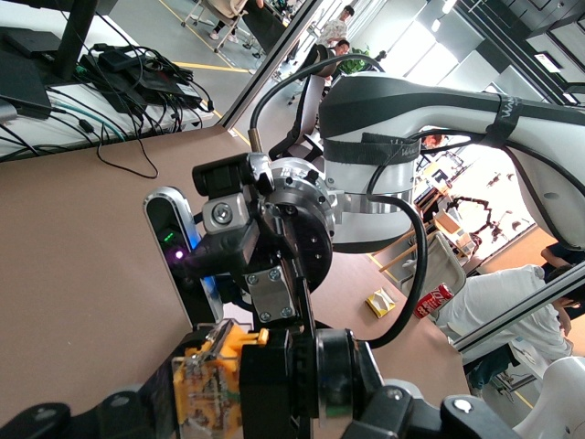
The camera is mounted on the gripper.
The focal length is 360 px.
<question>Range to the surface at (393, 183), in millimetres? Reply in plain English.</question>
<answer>From the lens, the surface at (393, 183) is about 380 mm away.</answer>
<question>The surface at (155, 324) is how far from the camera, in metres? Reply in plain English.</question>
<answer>The surface at (155, 324) lies at roughly 0.560 m from the camera.</answer>
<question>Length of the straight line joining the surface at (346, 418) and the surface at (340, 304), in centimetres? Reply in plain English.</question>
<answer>The straight-line distance between the surface at (346, 418) and the surface at (340, 304) is 88.7 cm.</answer>
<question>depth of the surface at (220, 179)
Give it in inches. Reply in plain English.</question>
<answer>In camera coordinates, the surface at (220, 179) has a depth of 9.0 in.</answer>
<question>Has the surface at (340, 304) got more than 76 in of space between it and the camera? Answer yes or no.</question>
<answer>no</answer>
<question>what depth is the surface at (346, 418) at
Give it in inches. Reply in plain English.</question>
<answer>From the viewpoint of this photo, the surface at (346, 418) is 4.9 in away.</answer>
